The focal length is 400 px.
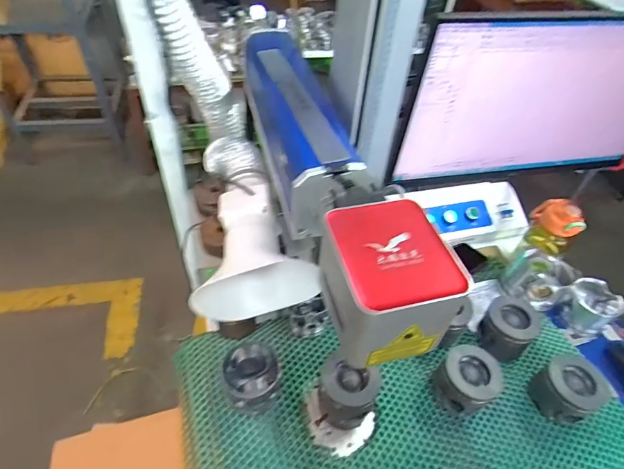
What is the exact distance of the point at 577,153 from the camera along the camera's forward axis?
933 mm

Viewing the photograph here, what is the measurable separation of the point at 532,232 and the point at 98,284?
5.334 ft

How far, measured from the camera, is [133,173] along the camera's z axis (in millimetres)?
2137

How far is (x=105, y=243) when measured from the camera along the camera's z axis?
206.2 cm

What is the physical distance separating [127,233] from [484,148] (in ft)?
5.68

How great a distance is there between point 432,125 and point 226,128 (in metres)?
0.78

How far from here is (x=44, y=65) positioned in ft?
7.32

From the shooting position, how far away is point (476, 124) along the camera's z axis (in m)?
1.21

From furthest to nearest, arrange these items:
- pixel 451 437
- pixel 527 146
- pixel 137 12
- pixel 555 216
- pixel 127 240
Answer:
pixel 127 240 → pixel 527 146 → pixel 555 216 → pixel 451 437 → pixel 137 12

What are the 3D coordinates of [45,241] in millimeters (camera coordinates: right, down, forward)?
(-1332, 36, 2012)

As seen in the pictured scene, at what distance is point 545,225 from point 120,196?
1975 mm

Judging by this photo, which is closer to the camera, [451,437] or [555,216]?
[451,437]

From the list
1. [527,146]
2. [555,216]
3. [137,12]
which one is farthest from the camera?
[527,146]

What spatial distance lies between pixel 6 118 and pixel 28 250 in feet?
2.38

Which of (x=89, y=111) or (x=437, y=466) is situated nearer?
(x=437, y=466)

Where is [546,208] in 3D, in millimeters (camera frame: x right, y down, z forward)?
(509, -57, 876)

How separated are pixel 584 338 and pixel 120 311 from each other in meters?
1.55

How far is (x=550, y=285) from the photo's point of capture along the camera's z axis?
30.65 inches

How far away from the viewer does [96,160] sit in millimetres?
2147

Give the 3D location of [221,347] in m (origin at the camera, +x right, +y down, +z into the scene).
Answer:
(-0.161, 0.200, 0.714)

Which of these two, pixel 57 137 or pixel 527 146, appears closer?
pixel 527 146

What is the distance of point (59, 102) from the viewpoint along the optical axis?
211.1cm

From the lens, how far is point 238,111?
0.87 metres
